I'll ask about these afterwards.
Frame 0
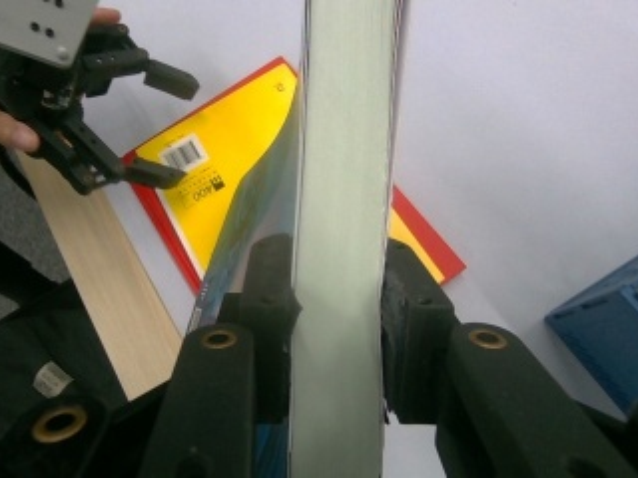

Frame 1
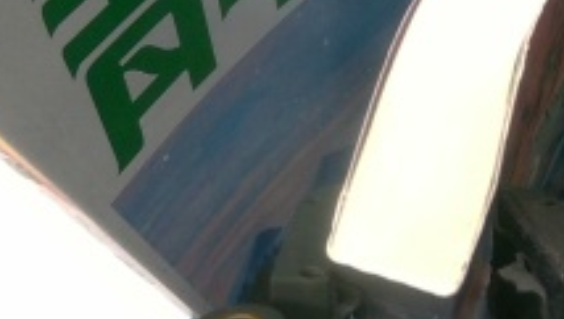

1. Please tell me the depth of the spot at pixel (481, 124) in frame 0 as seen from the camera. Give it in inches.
~14.4 inches.
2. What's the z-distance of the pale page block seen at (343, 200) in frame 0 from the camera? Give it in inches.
~3.4 inches.
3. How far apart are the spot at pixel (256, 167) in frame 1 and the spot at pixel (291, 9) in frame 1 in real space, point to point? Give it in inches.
~2.0 inches.
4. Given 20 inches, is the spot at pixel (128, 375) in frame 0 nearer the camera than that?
Yes.
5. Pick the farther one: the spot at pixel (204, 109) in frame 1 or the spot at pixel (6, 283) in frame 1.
The spot at pixel (6, 283) in frame 1.
